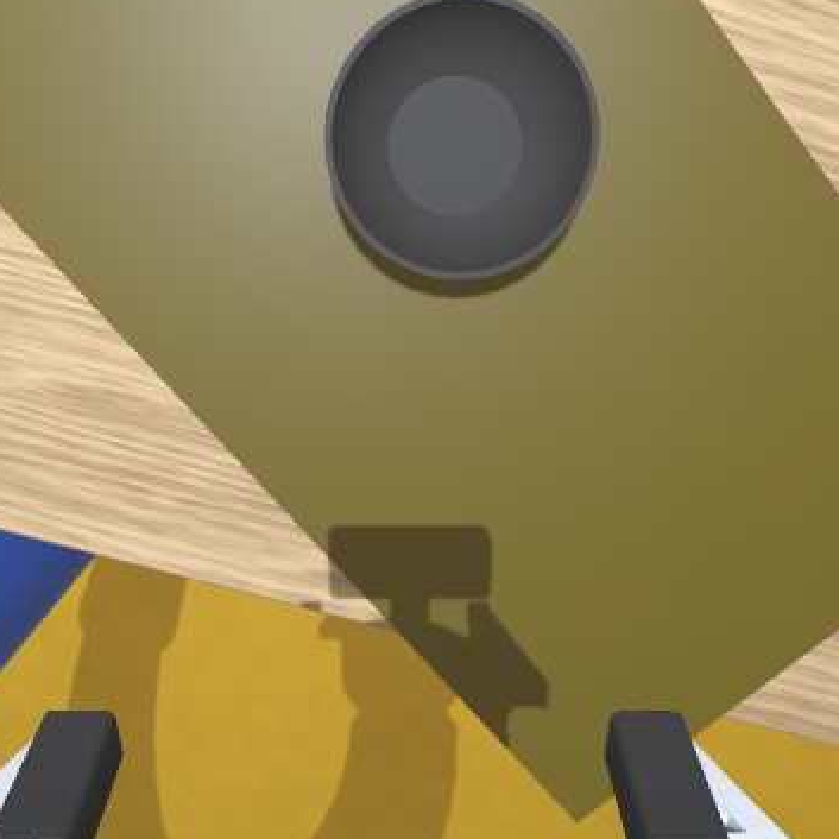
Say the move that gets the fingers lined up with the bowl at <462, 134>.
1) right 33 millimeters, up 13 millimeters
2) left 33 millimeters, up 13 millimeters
1

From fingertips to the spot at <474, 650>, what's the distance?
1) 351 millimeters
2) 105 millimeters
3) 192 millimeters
1

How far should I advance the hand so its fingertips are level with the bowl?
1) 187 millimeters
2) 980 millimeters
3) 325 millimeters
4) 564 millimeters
3

